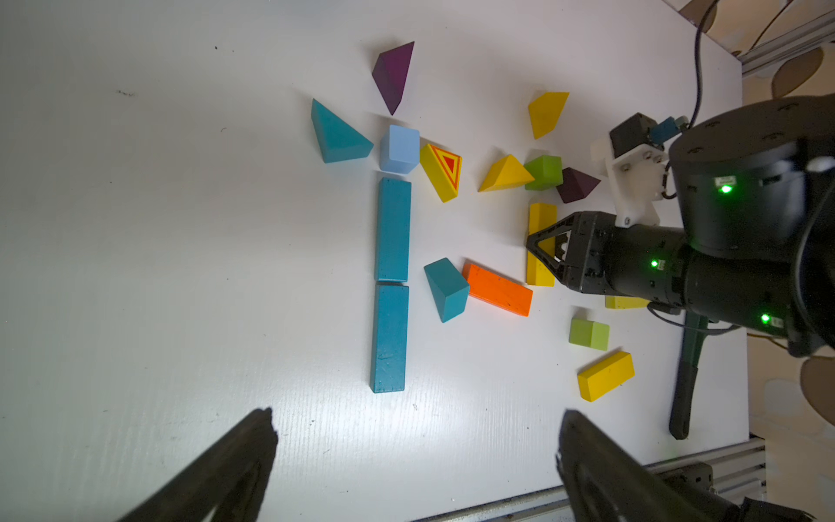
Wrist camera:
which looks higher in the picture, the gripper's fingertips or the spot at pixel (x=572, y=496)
the gripper's fingertips
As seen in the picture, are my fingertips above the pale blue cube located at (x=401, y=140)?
no
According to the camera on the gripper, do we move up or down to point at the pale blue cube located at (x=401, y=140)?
up
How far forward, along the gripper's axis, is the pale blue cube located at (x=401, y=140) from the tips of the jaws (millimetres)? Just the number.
216
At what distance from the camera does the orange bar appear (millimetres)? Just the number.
314
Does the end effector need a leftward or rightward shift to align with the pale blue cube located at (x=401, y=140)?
left
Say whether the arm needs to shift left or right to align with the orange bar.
right
